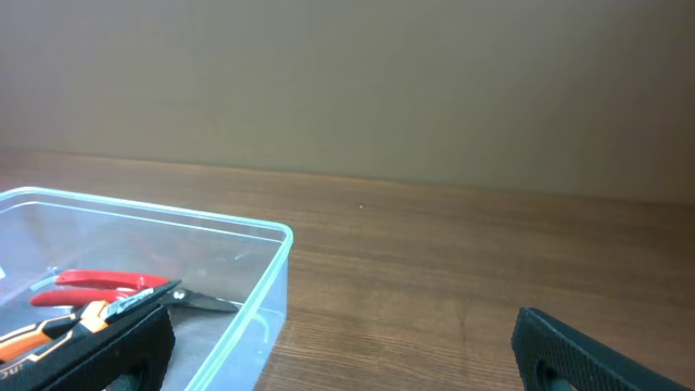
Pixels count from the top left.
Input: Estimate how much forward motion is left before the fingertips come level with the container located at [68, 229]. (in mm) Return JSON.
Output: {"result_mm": 247}
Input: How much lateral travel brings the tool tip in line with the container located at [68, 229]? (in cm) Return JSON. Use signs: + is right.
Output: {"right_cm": -29.3}
